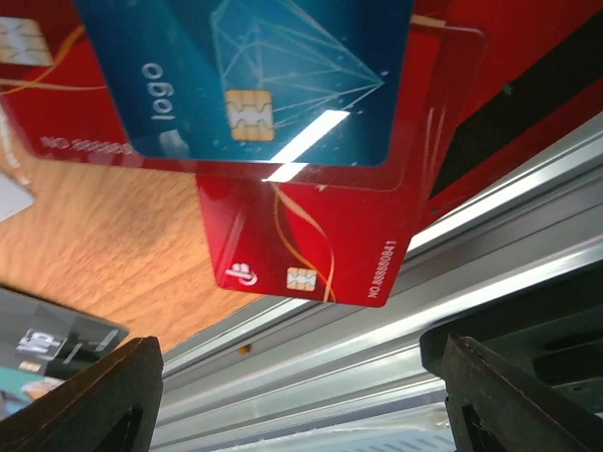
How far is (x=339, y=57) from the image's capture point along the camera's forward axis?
6.6cm

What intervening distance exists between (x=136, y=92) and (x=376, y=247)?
0.07 metres

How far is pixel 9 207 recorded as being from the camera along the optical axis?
0.11m

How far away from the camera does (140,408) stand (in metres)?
0.09

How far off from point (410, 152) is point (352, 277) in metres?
0.05

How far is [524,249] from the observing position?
111 mm

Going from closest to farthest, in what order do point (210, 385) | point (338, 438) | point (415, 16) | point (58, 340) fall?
point (415, 16) → point (58, 340) → point (210, 385) → point (338, 438)

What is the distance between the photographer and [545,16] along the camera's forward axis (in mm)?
61

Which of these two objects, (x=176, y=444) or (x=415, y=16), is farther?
(x=176, y=444)

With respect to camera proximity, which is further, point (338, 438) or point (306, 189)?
point (338, 438)

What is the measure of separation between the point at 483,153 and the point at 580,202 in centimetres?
4.2

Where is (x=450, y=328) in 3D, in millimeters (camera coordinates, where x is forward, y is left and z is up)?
(124, -47, -32)

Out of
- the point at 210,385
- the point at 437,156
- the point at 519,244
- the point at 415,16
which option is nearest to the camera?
the point at 415,16

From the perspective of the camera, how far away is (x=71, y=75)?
7.4cm

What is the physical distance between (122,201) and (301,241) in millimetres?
48

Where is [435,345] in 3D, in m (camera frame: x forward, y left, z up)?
(0.125, -0.043, -0.038)

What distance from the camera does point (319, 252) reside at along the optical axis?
4.25 inches

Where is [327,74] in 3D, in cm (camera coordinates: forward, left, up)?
(6.9, -0.5, 2.7)

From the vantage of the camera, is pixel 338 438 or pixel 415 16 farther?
pixel 338 438

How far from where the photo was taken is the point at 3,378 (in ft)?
0.70

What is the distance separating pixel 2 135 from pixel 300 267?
80mm

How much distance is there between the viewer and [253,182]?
9.0 cm

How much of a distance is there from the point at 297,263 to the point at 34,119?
0.07 meters
